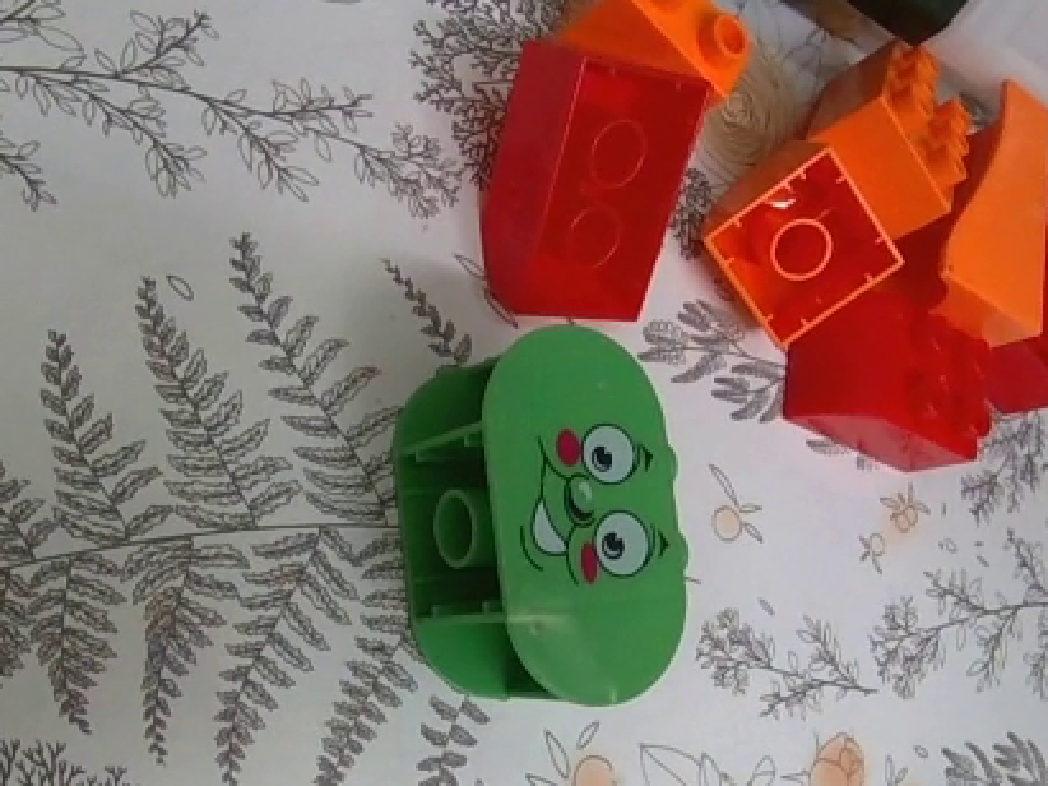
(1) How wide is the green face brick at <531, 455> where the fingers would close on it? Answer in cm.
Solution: About 4.8 centimetres across.
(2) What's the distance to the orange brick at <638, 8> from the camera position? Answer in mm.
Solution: The camera is 188 millimetres from the orange brick at <638, 8>.
